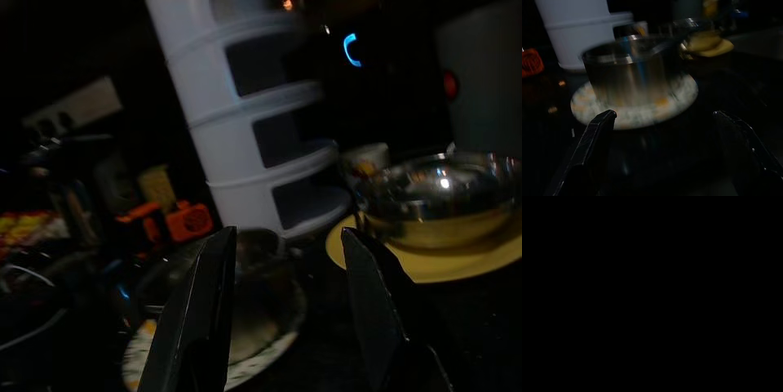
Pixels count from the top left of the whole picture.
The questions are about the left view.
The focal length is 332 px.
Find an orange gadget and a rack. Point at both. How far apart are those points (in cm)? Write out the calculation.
Orange gadget: at (172, 225), depth ≈ 64.1 cm
Rack: at (244, 122), depth ≈ 46.1 cm
Difference across the image ≈ 22.2 cm
Depth difference = 64.1 - 46.1 = 18.0 cm
Total distance = √(difference across the image² + depth difference²) = √(22.2² + 18.0²) = 28.6 cm
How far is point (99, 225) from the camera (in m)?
0.67
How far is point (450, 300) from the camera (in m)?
0.28
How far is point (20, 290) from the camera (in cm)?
56.1
